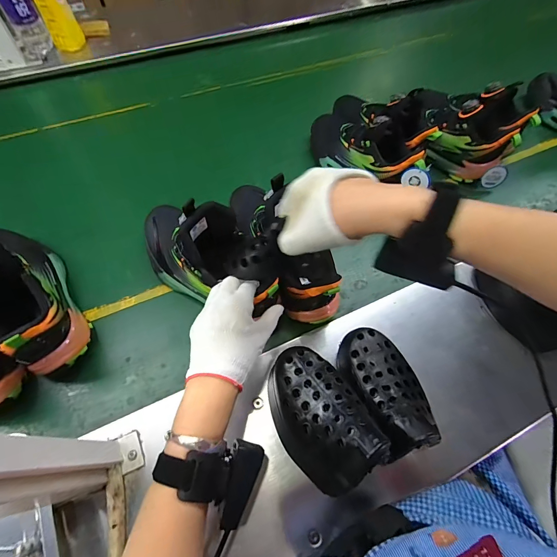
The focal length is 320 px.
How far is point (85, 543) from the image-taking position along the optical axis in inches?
14.18

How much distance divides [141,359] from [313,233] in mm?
335

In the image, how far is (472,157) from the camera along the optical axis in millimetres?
613

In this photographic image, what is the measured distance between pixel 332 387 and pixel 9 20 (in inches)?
39.57

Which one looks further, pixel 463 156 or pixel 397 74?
pixel 397 74

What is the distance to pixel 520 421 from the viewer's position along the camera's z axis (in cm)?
42.8

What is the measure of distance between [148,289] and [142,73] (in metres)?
0.695

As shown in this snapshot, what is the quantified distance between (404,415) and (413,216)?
0.706 ft

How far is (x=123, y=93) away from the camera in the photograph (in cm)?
87.6

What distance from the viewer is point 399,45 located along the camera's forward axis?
95.3cm

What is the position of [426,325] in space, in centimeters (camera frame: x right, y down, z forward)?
(22.3, 7.1, 48.6)

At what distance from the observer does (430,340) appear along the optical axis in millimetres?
481

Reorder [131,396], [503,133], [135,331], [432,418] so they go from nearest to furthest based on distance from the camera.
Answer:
[432,418]
[131,396]
[135,331]
[503,133]

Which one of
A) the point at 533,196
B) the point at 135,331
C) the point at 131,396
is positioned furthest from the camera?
the point at 533,196

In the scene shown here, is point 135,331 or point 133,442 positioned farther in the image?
point 135,331

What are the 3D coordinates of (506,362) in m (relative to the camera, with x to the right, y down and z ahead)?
(0.333, 0.123, 0.471)

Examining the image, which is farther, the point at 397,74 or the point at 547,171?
the point at 397,74

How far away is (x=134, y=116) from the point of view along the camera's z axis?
29.14 inches

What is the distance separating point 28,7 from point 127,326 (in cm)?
74.3

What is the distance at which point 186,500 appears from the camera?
0.862 ft

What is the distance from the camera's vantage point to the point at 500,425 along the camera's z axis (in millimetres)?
427

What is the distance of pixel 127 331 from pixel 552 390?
634 millimetres

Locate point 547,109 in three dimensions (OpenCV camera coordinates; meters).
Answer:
(0.637, -0.400, 0.763)
